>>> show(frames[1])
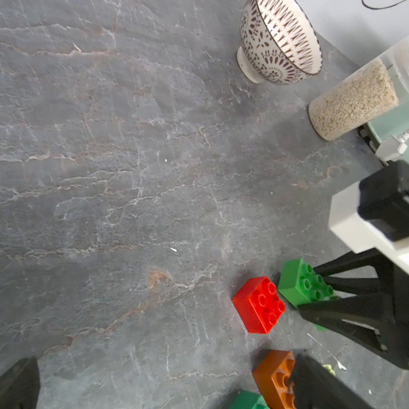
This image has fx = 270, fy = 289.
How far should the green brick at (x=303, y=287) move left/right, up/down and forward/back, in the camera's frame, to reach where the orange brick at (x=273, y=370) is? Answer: left: 3.8 cm, down: 5.3 cm, back: 2.9 cm
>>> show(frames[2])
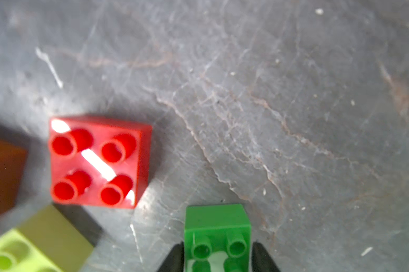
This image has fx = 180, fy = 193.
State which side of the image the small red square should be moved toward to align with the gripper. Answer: right
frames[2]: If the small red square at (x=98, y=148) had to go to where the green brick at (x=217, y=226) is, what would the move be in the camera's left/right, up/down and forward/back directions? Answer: right: 4.2 cm, down: 3.4 cm, forward: 2.0 cm
